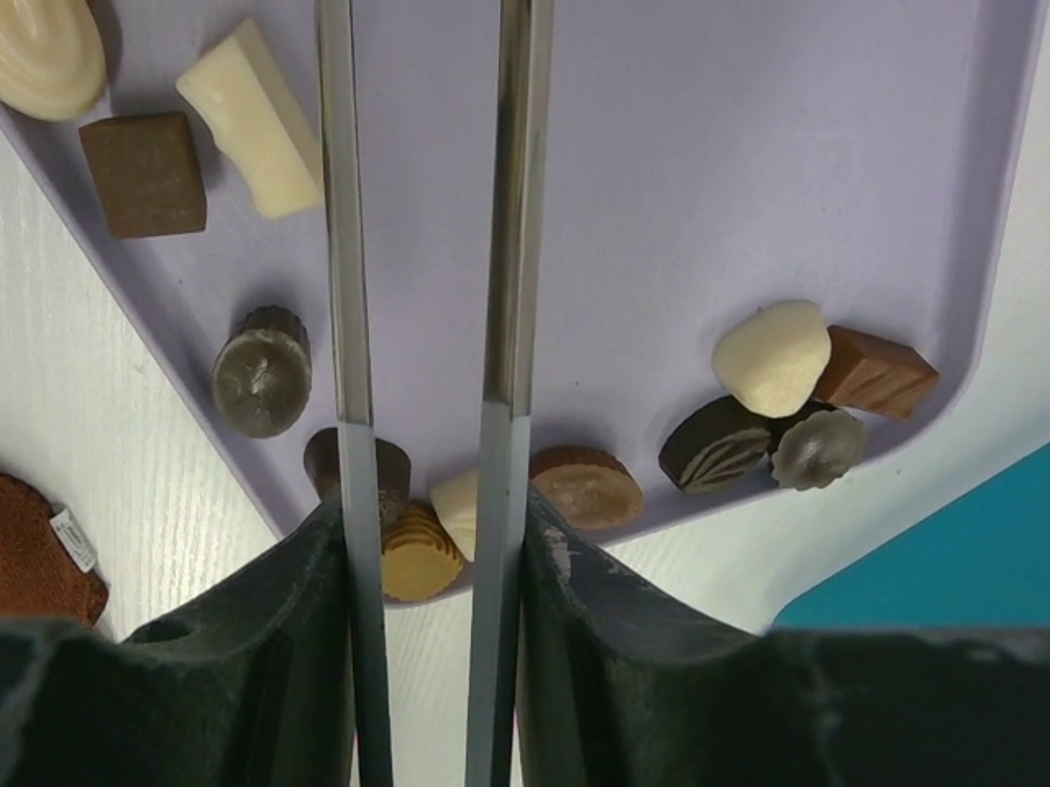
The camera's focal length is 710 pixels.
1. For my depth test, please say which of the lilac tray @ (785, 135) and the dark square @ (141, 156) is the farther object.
The lilac tray
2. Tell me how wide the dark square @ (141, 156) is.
2.1 centimetres
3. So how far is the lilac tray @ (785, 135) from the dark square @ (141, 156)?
15.1 centimetres
